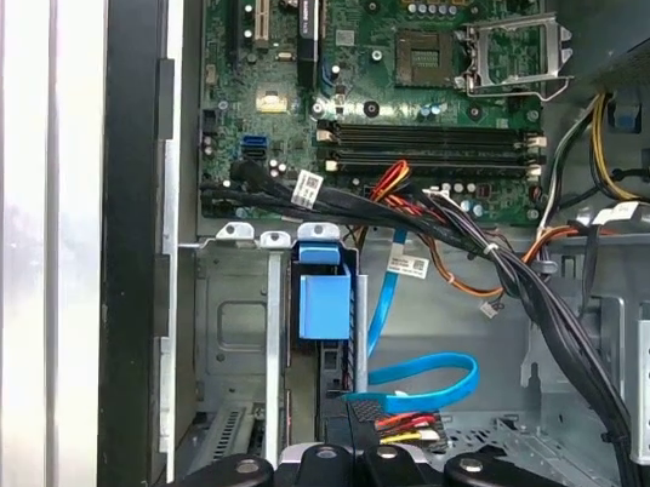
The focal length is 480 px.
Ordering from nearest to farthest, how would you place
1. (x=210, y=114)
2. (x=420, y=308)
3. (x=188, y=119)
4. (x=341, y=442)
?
(x=341, y=442), (x=188, y=119), (x=210, y=114), (x=420, y=308)

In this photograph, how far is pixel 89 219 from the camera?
348 millimetres

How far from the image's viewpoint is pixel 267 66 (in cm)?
33.9

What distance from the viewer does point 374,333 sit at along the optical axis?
0.290 m

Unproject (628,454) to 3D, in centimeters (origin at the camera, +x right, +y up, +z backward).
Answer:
(14.1, -9.8, -22.4)

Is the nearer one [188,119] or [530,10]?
[188,119]

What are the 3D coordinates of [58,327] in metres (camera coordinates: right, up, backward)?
(-0.194, -0.061, -0.346)

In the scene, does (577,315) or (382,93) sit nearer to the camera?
(577,315)

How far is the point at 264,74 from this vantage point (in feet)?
1.110

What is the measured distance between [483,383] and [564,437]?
6.3 centimetres

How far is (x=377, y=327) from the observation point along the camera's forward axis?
0.293m

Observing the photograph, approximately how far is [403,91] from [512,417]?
254mm

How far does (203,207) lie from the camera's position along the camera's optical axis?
1.093ft

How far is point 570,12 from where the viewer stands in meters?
0.325

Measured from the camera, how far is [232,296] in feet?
1.146

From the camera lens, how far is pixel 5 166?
1.131 feet

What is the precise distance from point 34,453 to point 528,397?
36.7 cm

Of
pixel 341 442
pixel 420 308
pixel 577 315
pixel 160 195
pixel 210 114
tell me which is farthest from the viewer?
pixel 420 308

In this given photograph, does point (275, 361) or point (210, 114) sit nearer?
point (275, 361)

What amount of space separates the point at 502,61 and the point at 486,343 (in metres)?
0.208

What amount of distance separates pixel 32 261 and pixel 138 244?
8.71 inches

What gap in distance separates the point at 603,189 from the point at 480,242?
0.115 metres

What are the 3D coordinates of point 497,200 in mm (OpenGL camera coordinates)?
(125, 31, -348)
